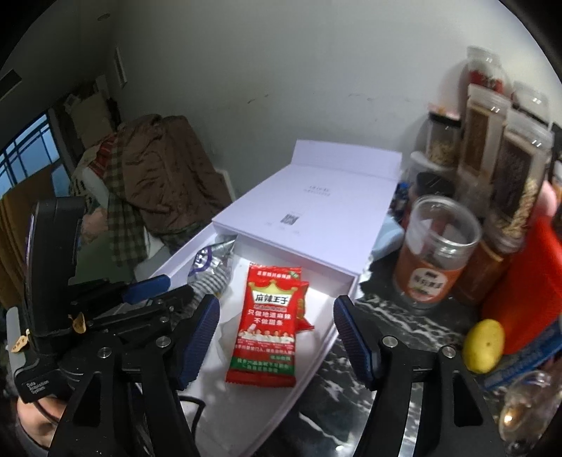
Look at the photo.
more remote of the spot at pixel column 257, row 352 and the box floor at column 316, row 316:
The box floor at column 316, row 316
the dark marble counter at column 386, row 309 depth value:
8.9 in
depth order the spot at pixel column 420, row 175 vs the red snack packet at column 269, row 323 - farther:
The spot at pixel column 420, row 175
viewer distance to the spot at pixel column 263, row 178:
27.1 in
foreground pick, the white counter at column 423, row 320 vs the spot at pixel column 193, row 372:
White counter not found
